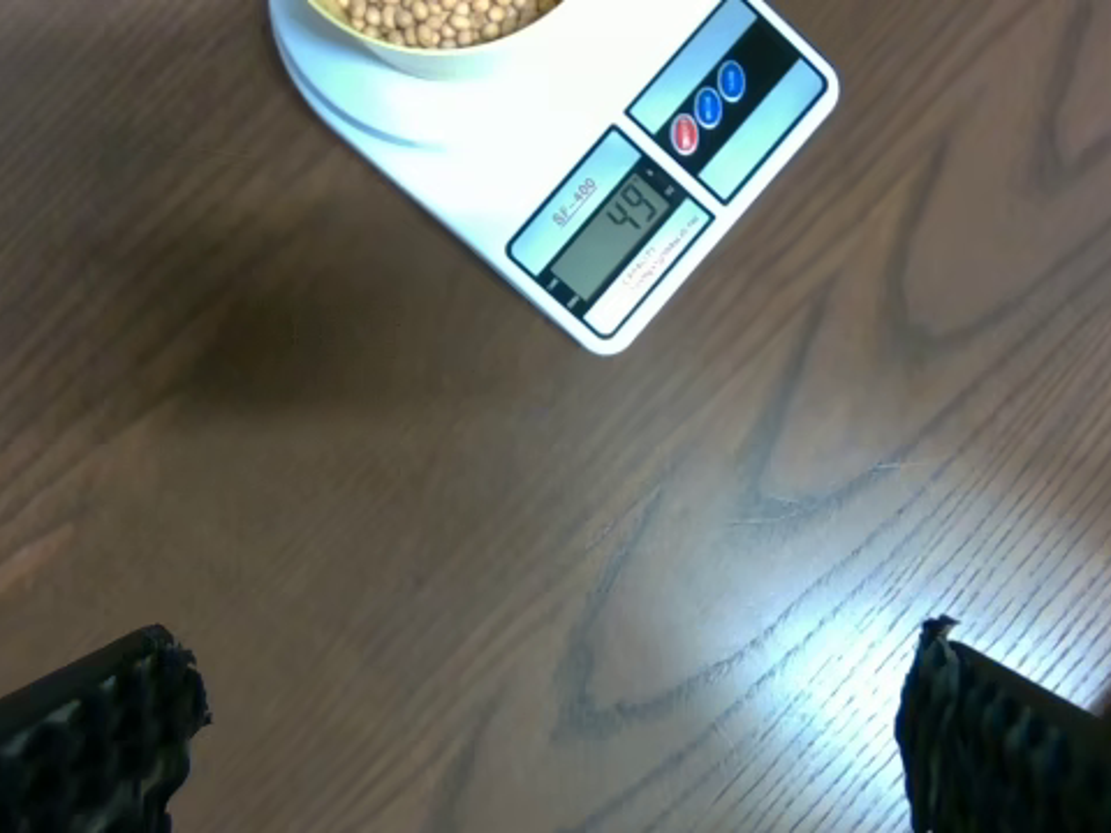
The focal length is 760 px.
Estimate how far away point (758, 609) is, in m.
0.309
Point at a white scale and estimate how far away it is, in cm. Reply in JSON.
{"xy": [591, 160], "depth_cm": 29.7}
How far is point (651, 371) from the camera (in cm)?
31.4
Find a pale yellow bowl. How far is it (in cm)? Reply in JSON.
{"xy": [473, 61], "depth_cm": 25.3}
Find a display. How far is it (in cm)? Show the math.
Position in the image: (633, 209)
Opposite edges: (567, 286), (651, 190)
Apparent size = sqrt((651 - 567)^2 + (286 - 190)^2) = 128 px
True size ≈ 5.1 cm
Depth = focal length * true size / apparent size = 760 * 5.1 / 128 = 30.3 cm
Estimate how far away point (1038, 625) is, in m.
0.309
